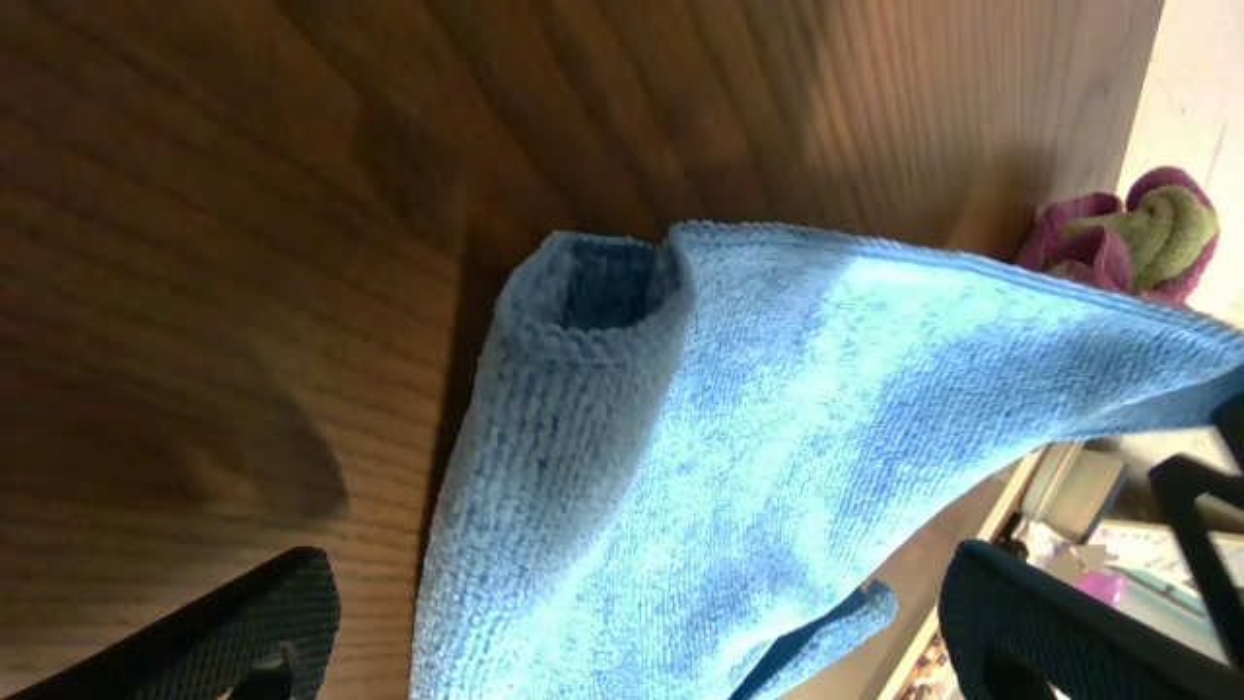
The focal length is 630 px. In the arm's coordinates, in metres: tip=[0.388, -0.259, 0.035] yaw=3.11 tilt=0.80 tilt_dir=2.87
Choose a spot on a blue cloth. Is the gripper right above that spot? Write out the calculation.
Blue cloth: pixel (759, 385)
Spot straight below the gripper: (503, 470)
Offset right in the image ≈ 0.079 m
Offset up in the image ≈ -0.024 m, ignoring height (the point only appears above the landing spot because of the viewpoint)
Image right, in the arm's axes = (cos(yaw), sin(yaw)) = (cos(3.11), sin(3.11)) = (-1.000, 0.032)
Image up, in the arm's axes = (-sin(yaw), cos(yaw)) = (-0.032, -1.000)
Move = offset right * image right + offset up * image up = 0.079 * (-1.000, 0.032) + (-0.024) * (-0.032, -1.000) = (-0.078, 0.027) m
Goal = tip + move = (0.388, -0.259) + (-0.078, 0.027) = (0.310, -0.232) m
Length of the move = sqrt((-0.078)^2 + 0.027^2) = 0.083 m
Lined up (within 0.02 m)? 0.083 >= 0.02, so no
